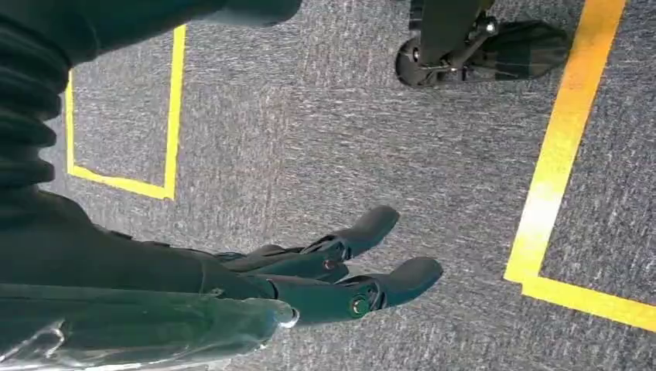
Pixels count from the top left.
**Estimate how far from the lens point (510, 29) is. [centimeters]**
Roughly 44.8 centimeters.

